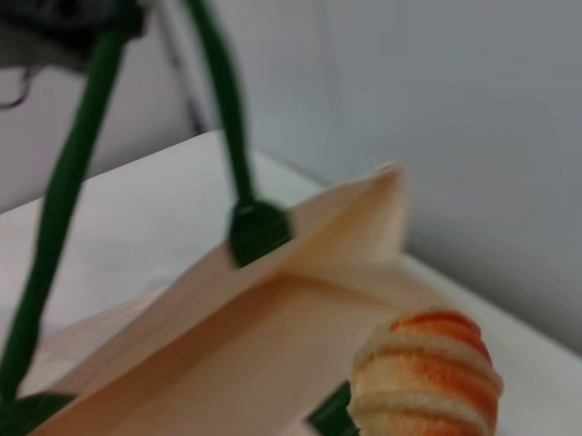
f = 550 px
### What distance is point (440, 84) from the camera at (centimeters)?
40

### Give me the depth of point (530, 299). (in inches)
17

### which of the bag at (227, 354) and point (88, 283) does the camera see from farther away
point (88, 283)

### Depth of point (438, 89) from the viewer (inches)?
16

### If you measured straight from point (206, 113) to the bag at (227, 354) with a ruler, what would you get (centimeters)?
48

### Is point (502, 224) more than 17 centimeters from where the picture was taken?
Yes.

